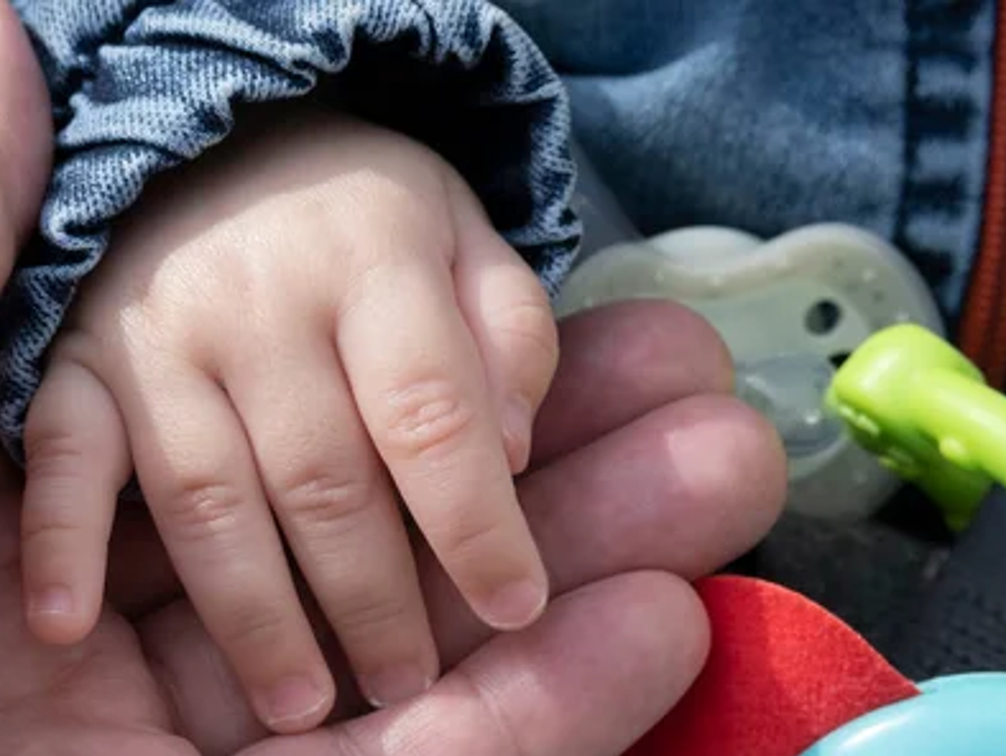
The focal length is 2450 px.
> Estimate how far from the lens the white pacifier shield is.
31.1 cm.
